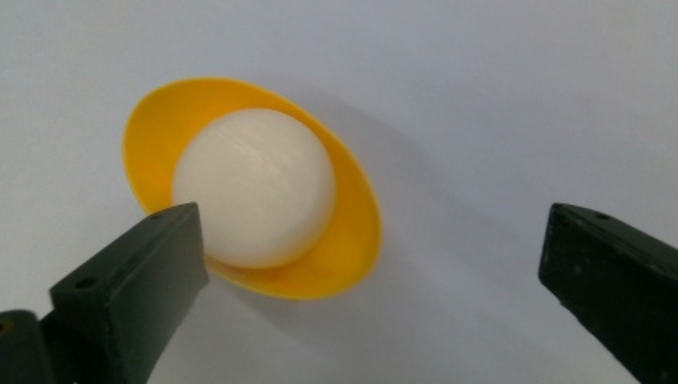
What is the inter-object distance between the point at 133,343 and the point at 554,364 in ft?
0.587

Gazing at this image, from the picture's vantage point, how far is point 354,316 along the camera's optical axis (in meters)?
0.177

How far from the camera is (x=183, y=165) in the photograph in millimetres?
167

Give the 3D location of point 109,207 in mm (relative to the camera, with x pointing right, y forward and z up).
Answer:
(-137, 207, -9)

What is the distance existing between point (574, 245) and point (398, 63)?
0.553ft

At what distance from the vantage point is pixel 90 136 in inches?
8.82

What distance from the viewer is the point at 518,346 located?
0.166 metres

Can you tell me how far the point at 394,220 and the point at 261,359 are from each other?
9.9cm

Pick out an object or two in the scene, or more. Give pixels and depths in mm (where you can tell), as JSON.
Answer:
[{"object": "ball", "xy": [253, 186], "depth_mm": 158}, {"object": "orange cup", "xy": [357, 240]}]

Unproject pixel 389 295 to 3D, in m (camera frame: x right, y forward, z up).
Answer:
(0.026, 0.178, -0.053)

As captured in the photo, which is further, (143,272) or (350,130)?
(350,130)

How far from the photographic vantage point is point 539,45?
21.3 centimetres

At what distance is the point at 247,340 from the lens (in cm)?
17.8

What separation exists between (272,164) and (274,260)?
44 mm

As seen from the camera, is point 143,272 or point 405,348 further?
point 405,348

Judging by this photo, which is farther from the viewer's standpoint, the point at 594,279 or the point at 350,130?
the point at 350,130

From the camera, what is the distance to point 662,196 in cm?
18.0

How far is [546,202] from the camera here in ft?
0.606
